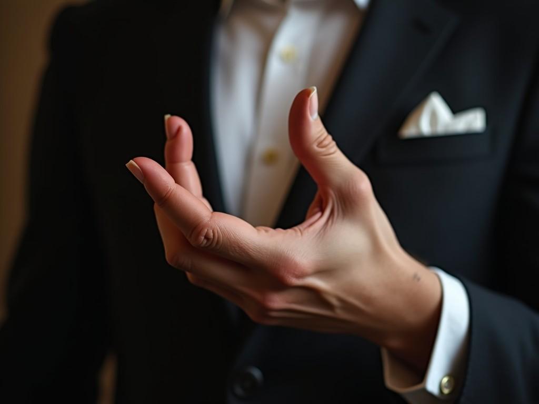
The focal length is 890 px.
Looking at this photo, would you say the white pocket square near (441,120) is nearer to the camera than the spot at pixel (364,273)? Format: JSON

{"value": false}

Looking at this photo, would you say the spot at pixel (297,12) is nearer to the camera than the spot at pixel (407,273)? Format: JSON

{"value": false}

Estimate the distance from the camera to the spot at pixel (470,151). Give it in centimetres. Format: JSON

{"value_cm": 93.7}

If you measured straight from the spot at pixel (297,12) to the white pocket square near (441,120) with a ruler, what would you get in centimetres? Format: JSON

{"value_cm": 21.5}

distance from the spot at pixel (364,273) to the spot at pixel (470,151) in centimetres? Format: JSON

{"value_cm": 22.7}

